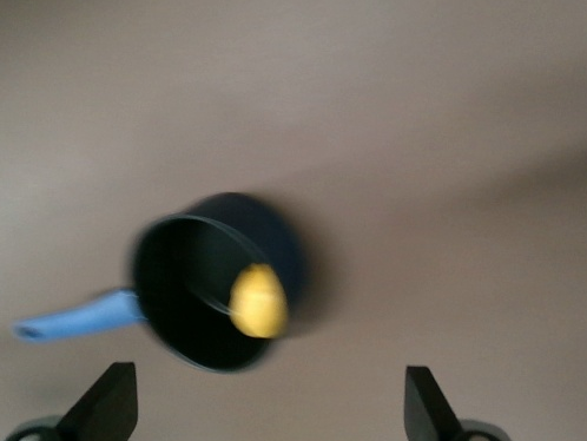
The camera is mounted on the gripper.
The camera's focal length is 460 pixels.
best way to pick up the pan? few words grip it by the handle
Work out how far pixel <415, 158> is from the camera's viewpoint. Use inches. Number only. 15.8
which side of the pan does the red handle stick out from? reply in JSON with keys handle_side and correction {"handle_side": "left", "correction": "the handle is blue, not red"}
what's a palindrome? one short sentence It's a word or phrase that reads the same forwards and backwards.
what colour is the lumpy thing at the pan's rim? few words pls yellow
